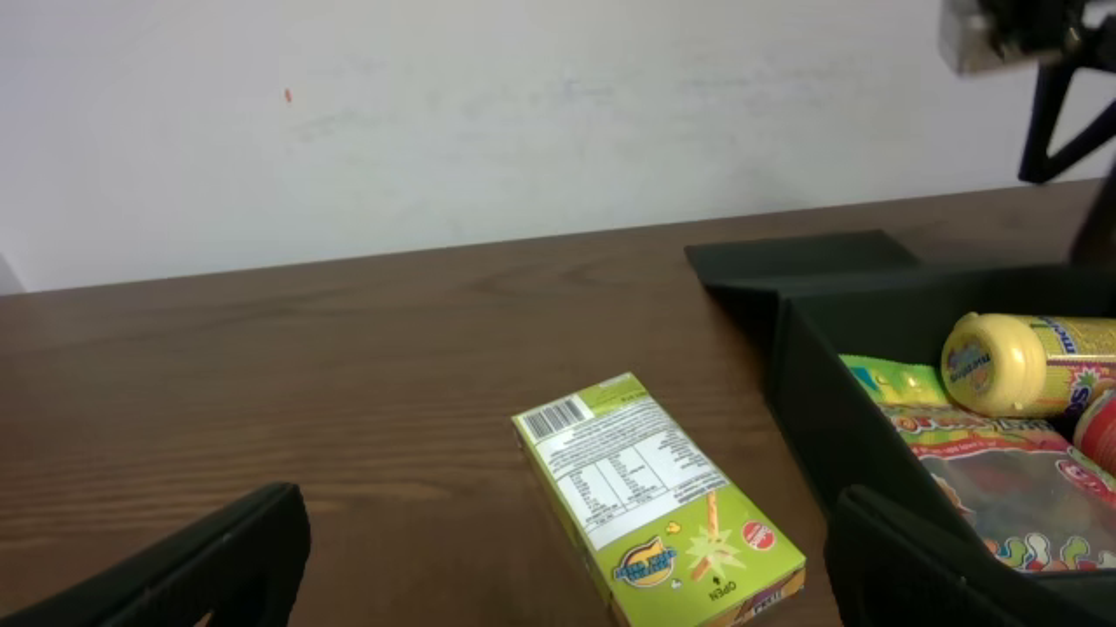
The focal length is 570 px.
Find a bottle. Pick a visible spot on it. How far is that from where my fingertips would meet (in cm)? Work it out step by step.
Where the fingertips would meet: pixel (558, 514), depth ≈ 9.5 cm
Bottle: pixel (1029, 364), depth ≈ 28.7 cm
Forward = object depth − fingertip depth = 28.7 − 9.5 = 19.2 cm
Right of the fingertips ≈ 24.0 cm
Down from the fingertips ≈ -0.8 cm
Straight-line distance = √(forward² + right² + down²) = √(19.2² + 24.0² + (-0.8)²) = 30.7 cm
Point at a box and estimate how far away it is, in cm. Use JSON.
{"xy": [691, 559], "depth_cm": 24.1}
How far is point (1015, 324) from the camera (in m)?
0.297
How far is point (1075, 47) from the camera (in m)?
0.230
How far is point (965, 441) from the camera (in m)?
0.277
